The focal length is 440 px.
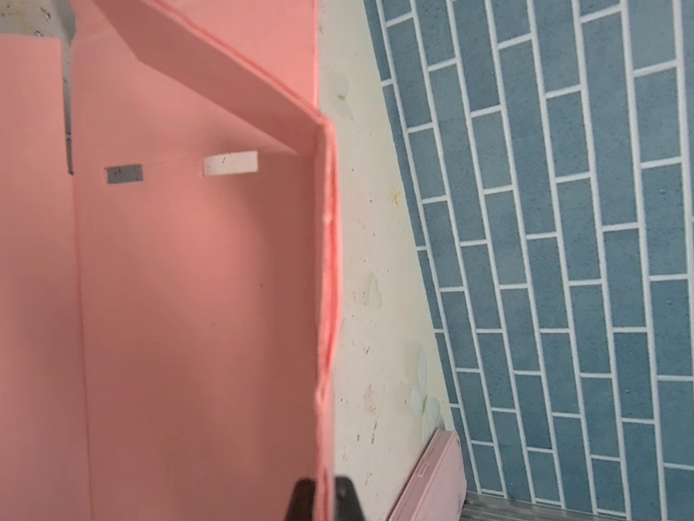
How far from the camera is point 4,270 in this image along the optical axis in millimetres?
141

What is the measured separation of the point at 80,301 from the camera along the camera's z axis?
14.8cm

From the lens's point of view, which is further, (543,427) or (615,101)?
(543,427)

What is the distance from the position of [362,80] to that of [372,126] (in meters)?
0.050

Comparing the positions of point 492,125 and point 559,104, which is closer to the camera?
point 559,104

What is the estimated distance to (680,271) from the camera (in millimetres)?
531

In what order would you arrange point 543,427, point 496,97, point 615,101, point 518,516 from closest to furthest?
point 615,101, point 496,97, point 543,427, point 518,516

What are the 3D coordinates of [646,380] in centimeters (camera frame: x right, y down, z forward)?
(37.3, 14.0, 59.2)

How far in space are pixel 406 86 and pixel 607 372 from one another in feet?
1.416

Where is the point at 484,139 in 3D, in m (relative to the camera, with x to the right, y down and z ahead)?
(0.168, -0.140, 0.560)

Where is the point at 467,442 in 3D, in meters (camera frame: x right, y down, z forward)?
(0.190, 0.273, 0.742)

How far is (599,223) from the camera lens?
0.545 meters

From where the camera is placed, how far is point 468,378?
696 mm

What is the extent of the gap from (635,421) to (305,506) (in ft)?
2.207

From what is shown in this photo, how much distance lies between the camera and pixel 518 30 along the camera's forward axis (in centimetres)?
50.4

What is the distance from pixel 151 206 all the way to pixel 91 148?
3.5cm

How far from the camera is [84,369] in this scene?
5.88 inches

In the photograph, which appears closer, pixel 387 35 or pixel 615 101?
pixel 615 101

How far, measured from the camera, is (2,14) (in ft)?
0.581

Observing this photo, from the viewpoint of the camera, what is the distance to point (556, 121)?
523 mm

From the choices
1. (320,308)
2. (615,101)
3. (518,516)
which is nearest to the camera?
(320,308)

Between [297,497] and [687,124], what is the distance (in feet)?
1.829

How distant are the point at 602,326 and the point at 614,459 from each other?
195 mm
